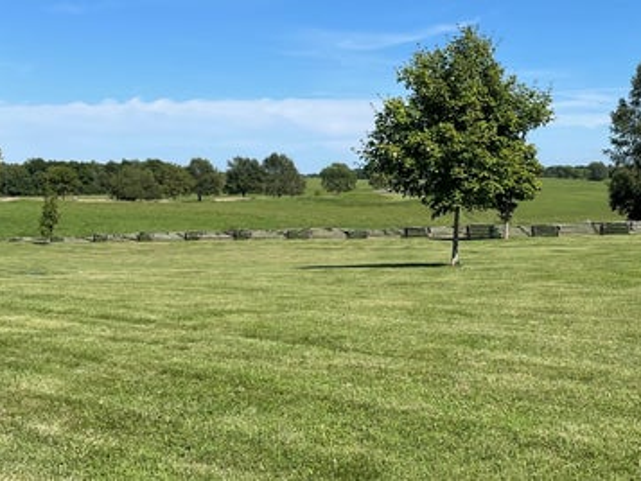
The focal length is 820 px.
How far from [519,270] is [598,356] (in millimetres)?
15313

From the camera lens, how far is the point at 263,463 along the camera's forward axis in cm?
623

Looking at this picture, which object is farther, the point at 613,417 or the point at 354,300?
the point at 354,300

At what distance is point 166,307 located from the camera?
15.1m

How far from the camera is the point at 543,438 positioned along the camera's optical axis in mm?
6465

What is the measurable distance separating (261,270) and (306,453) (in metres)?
21.6

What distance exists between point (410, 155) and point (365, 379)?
16.4 metres

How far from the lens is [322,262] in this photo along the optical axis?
35.2 meters

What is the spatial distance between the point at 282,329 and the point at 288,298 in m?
4.38

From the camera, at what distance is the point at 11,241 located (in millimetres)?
67372

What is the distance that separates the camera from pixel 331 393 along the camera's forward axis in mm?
8206

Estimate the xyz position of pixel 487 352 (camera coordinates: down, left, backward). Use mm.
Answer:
(1414, -2099, -10105)

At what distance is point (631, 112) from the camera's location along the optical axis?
7099 centimetres

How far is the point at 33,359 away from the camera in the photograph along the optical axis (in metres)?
10.4

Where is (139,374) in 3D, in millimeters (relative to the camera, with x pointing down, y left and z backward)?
(1487, 1989, -9402)

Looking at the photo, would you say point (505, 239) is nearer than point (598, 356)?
No

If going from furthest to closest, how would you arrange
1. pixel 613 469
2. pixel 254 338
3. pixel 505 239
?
pixel 505 239 > pixel 254 338 > pixel 613 469

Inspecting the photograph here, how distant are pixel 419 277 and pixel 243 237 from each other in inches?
1745

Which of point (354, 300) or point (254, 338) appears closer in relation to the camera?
point (254, 338)

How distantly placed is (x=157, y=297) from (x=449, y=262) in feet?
47.4

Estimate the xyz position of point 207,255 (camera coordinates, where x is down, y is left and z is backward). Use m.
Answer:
(0.85, 6.16, -46.39)

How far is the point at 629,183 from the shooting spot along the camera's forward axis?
68.0 metres

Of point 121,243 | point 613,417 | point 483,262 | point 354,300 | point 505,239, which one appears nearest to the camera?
point 613,417
